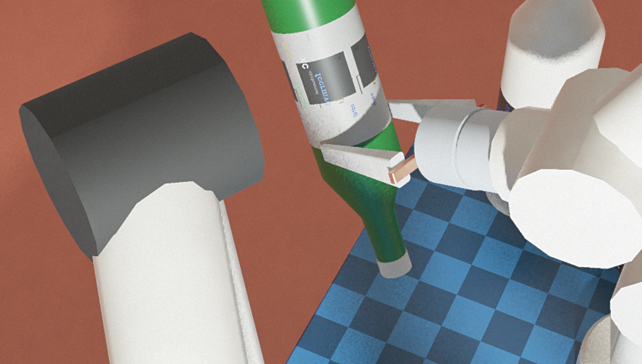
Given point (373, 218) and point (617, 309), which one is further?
point (373, 218)

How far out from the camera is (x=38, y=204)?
233.2 cm

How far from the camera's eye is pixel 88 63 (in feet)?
8.484

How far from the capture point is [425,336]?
115.7cm

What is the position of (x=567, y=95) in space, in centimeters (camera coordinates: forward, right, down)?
(85.5, 17.8, -6.2)

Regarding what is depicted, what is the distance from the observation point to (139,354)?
20.61 inches

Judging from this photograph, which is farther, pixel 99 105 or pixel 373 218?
pixel 373 218

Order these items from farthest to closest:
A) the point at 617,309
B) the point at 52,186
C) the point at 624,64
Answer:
the point at 624,64 → the point at 617,309 → the point at 52,186

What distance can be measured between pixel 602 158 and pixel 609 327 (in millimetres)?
372

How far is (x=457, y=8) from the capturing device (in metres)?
2.693

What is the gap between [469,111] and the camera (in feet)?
3.029

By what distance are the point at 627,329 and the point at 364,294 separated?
0.963ft

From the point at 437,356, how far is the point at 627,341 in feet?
0.616

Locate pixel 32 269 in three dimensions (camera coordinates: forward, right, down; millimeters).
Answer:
(2230, -543, 165)

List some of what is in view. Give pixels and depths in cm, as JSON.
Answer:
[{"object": "bottle", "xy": [341, 108], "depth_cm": 100.0}]

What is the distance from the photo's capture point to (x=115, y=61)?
2.590 m

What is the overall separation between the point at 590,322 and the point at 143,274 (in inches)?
28.86

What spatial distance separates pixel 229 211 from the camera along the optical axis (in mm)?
2318
